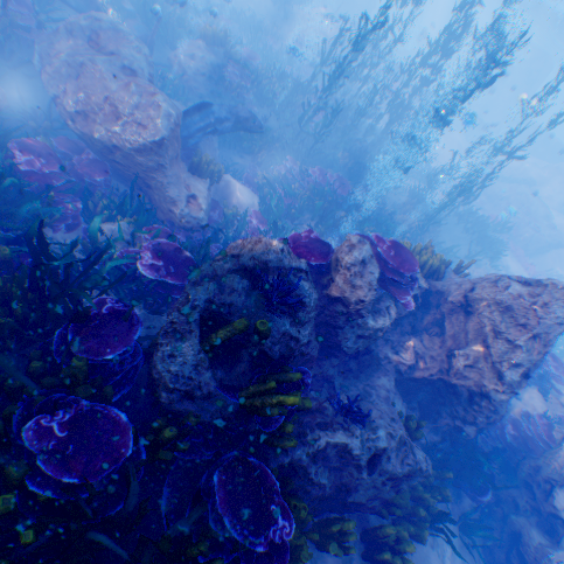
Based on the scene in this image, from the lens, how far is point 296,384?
460cm

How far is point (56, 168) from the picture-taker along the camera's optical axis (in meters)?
7.75

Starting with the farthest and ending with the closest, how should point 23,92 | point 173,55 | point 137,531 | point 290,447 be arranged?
point 173,55 > point 23,92 > point 290,447 > point 137,531

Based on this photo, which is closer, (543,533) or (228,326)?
(228,326)

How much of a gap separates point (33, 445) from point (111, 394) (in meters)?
1.07

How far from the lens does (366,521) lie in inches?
242

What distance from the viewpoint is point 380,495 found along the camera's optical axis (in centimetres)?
543

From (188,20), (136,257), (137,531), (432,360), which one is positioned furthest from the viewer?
(188,20)

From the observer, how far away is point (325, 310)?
6.29 meters

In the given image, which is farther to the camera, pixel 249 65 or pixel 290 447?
pixel 249 65

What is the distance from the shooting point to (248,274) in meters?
5.14

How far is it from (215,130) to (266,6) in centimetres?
2093

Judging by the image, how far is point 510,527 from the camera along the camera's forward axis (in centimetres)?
892

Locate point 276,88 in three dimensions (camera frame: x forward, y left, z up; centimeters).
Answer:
(1690, 28, 822)

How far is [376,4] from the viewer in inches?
2006

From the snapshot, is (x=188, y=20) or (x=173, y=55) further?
(x=188, y=20)

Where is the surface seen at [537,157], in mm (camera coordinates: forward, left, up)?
(39931, -25967, 12457)

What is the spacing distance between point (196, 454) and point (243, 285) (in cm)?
208

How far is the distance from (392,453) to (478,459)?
4803mm

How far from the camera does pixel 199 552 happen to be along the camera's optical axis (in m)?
3.34

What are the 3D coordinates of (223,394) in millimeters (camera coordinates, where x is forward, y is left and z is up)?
(4393, 709, -1369)

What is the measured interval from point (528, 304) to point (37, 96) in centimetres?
1298

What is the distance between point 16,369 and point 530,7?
53395 mm
